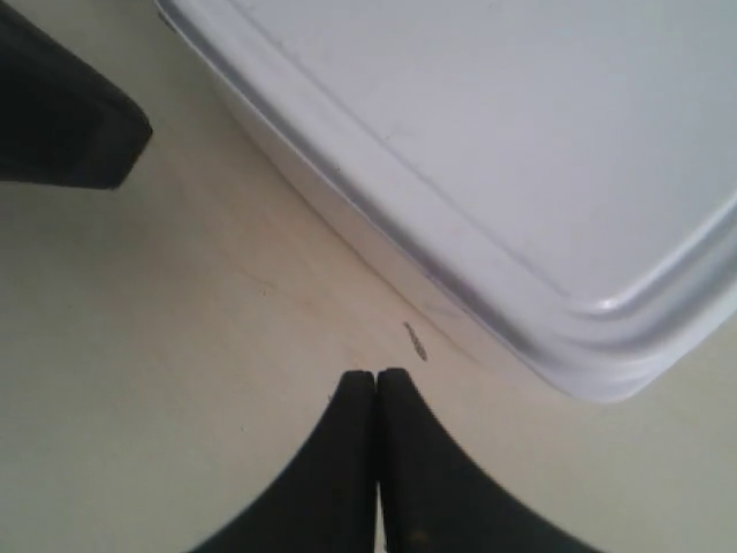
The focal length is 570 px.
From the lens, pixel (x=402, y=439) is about 8.8cm away.
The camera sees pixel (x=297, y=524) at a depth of 6.6cm.
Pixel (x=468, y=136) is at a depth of 14.2cm.
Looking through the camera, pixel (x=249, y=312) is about 19.9cm away.
